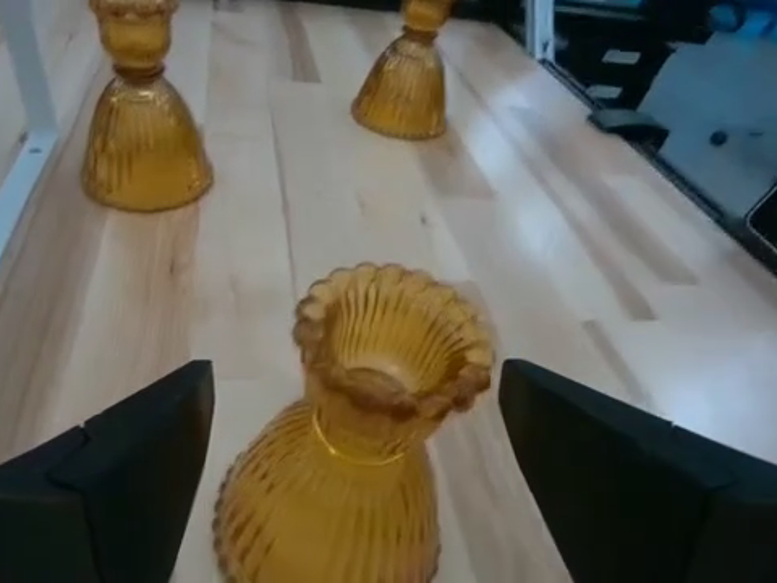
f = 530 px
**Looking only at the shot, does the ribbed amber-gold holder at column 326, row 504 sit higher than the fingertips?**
No.

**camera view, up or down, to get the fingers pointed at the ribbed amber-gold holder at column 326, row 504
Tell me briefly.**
Down, in the image.

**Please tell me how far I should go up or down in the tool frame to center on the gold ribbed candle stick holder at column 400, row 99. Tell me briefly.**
6.0 cm up in the wrist view.

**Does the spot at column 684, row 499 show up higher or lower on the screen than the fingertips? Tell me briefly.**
The spot at column 684, row 499 is lower in the picture.

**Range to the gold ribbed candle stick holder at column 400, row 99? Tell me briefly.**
Around 35.9 cm.

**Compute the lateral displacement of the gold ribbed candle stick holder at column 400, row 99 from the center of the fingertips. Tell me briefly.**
4.9 cm to the right, more or less.

